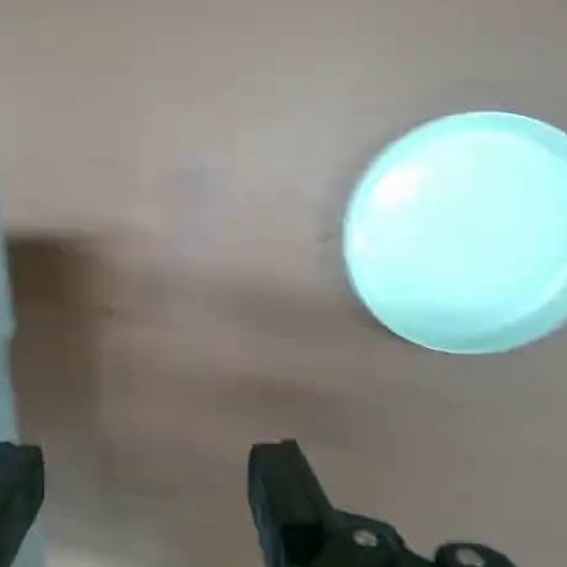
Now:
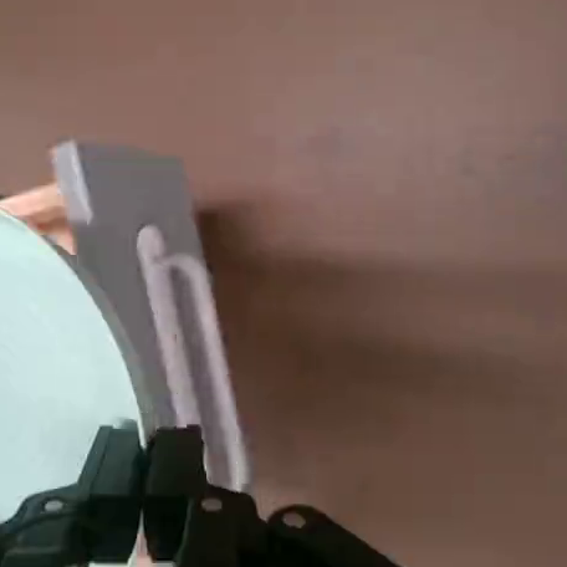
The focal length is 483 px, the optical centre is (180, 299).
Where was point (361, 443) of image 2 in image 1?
[194, 517]
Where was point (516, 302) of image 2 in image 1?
[357, 380]
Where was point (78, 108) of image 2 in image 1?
out of view
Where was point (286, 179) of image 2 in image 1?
[137, 217]
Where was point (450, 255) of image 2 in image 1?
[298, 323]
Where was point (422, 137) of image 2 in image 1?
[279, 193]
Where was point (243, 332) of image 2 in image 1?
[77, 383]
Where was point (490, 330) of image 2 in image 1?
[331, 406]
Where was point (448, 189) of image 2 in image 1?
[301, 253]
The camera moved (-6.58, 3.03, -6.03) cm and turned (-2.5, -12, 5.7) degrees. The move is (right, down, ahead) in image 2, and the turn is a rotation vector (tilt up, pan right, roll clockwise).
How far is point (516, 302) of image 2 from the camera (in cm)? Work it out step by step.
In image 1: (357, 380)
Lens distortion: small
Corrected for the turn = (357, 380) rotated by (2.5, 12, -5.7) degrees = (489, 341)
Disparity in y = 341 - 302 = 39 px
Pixels from centre = 341 - 299 = 42 px
Depth = (focal length · move down - pixels from centre · move ahead) / disparity = (483 · 3.03 - 42 · (-6.03)) / 39 = (1463.49 - (-253.26)) / 39 = 1716.75 / 39 = 44.0 cm
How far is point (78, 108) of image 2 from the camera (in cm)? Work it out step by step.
In image 1: out of view, so can't triangulate
Estimated depth ≈ 59.2 cm
